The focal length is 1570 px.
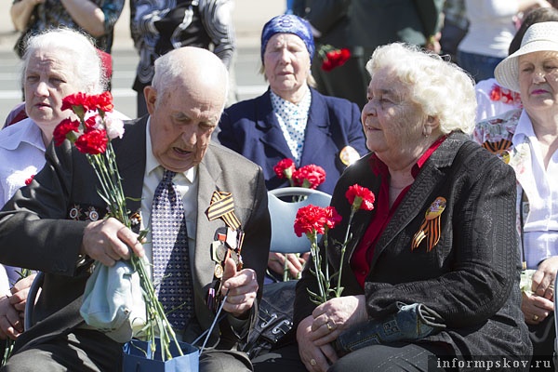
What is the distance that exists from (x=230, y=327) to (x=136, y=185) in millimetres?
679

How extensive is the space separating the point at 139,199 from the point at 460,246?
4.06 ft

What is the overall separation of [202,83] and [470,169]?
3.56 ft

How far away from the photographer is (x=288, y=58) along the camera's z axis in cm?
947

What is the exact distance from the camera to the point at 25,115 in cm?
827

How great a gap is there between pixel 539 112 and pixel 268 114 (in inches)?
79.6

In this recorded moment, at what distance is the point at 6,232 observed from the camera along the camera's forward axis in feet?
19.0

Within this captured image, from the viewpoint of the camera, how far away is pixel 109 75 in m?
7.97

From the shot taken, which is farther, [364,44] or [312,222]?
[364,44]

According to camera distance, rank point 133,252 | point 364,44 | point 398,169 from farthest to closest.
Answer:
point 364,44 → point 398,169 → point 133,252

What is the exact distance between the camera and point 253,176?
6512 millimetres

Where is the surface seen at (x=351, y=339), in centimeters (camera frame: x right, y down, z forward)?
(27, 59, 597)

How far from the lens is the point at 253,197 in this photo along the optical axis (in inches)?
253

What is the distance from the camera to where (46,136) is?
24.2 feet

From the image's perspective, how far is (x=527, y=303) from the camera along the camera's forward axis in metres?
6.80

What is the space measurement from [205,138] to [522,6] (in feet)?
16.5

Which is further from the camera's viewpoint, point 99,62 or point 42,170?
point 99,62

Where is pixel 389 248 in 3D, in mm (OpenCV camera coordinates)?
(427, 243, 6075)

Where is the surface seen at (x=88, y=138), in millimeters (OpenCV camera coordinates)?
(-639, -161, 5271)

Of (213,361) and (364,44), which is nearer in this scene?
(213,361)

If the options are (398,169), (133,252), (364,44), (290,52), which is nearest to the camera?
(133,252)

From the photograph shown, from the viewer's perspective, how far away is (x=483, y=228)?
5.86 meters

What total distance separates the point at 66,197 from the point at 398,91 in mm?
1406
